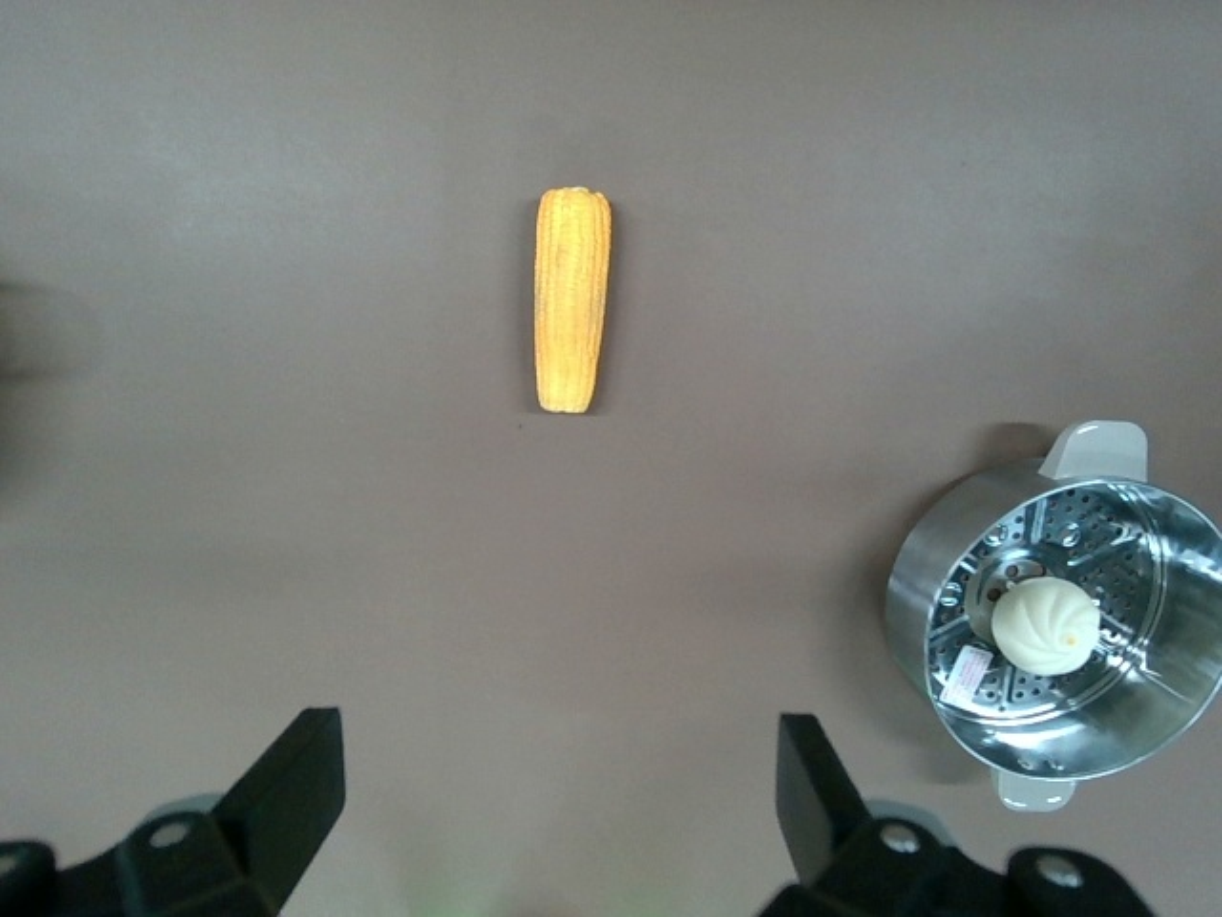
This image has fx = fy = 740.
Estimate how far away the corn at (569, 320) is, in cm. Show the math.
Real size: about 15.1 cm
Opposite edges: (565, 412), (575, 188)
Apparent size = sqrt((575 - 565)^2 + (412 - 188)^2) = 224 px
Depth = focal length * real size / apparent size = 740 * 15.1 / 224 = 49.9 cm
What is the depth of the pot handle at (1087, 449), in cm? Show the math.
Real size: about 6.8 cm
Opposite edges: (1053, 448), (1147, 452)
Apparent size = sqrt((1147 - 1053)^2 + (452 - 448)^2) = 94 px
Depth = focal length * real size / apparent size = 740 * 6.8 / 94 = 53.5 cm
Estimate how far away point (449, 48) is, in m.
0.506
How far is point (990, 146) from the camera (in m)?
0.531
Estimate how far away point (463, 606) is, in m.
0.599
